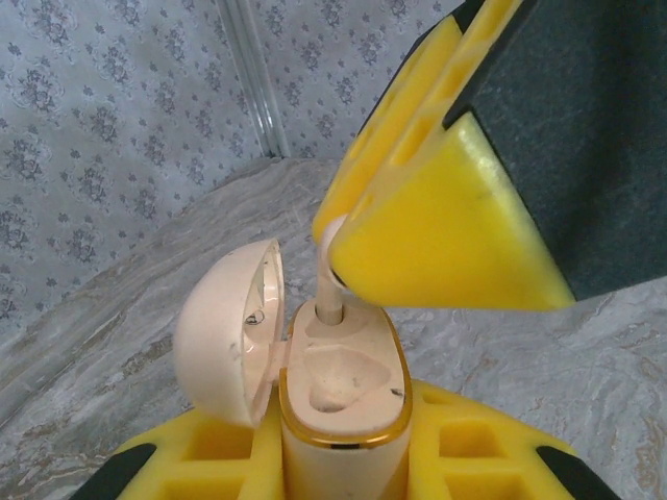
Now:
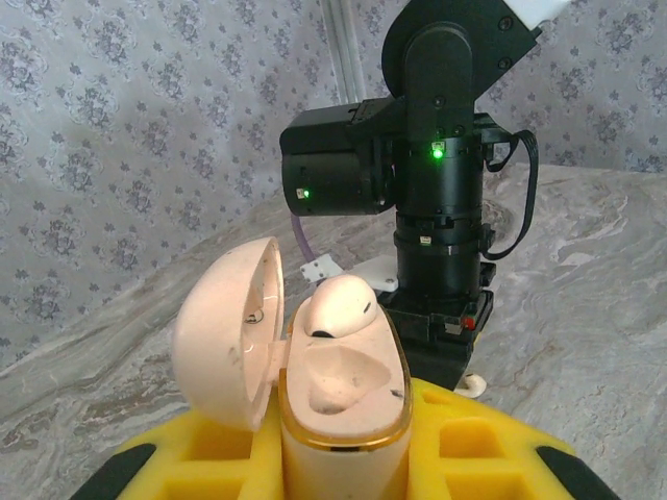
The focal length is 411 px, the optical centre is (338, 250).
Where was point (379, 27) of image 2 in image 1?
[282, 27]
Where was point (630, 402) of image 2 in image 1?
[568, 413]
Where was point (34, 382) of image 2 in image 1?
out of view
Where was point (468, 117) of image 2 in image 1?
moved
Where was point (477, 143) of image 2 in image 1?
moved
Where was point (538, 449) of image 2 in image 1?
on the gripper
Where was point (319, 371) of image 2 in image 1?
moved
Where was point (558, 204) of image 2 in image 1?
hidden
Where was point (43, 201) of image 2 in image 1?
out of view
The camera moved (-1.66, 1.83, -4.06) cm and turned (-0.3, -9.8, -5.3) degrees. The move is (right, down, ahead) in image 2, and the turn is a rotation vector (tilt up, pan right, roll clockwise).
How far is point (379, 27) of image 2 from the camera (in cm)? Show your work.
In image 1: (282, 27)
Lens distortion: small
Corrected for the turn = (282, 27) rotated by (0.3, 9.8, 5.3) degrees = (373, 24)
Shift in x = 373 - 379 = -6 px, too small to triangulate
Depth by eye ≈ 76.4 cm
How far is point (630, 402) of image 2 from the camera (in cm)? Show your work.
In image 1: (568, 413)
Lens distortion: small
Corrected for the turn = (568, 413) rotated by (0.3, 9.8, 5.3) degrees = (651, 456)
Shift in y = 456 - 402 = 54 px
Pixels from centre = 456 - 250 = 206 px
Depth = (focal length × move down - pixels from centre × move ahead) / shift = (411 × 1.83 - 206 × (-4.06)) / 54 = (752.13 - (-836.36)) / 54 = 1588.49 / 54 = 29.4 cm
